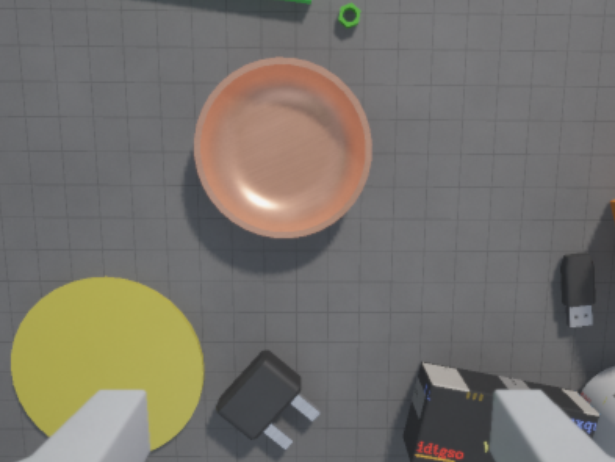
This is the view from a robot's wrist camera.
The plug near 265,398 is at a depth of 11.1 inches.
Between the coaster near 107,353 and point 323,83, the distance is 7.1 inches.
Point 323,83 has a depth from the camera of 10.4 inches.
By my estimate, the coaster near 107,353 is 11.6 inches from the camera.
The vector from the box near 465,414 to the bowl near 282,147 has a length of 6.4 inches.
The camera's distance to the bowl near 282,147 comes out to 11.0 inches.
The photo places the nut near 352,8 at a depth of 10.5 inches.
